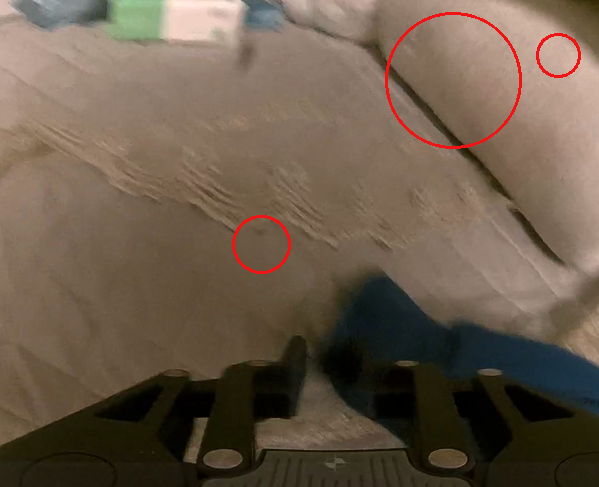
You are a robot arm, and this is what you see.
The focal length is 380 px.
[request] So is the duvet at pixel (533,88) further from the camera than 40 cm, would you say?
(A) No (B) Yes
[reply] A
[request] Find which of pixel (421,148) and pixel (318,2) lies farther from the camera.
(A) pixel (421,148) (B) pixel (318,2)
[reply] B
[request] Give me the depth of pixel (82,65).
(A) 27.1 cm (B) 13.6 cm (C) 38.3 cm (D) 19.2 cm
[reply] A
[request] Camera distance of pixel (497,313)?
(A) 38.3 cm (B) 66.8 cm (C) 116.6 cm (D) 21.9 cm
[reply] D
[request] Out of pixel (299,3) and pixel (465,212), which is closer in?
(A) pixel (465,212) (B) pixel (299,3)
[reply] A
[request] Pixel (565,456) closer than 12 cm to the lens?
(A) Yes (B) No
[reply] A
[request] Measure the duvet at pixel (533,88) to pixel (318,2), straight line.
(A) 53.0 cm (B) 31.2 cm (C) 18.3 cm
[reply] B
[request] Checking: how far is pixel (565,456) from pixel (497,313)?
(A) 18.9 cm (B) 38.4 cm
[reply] A
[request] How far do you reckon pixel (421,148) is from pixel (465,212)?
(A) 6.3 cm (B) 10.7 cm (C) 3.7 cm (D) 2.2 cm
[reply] A
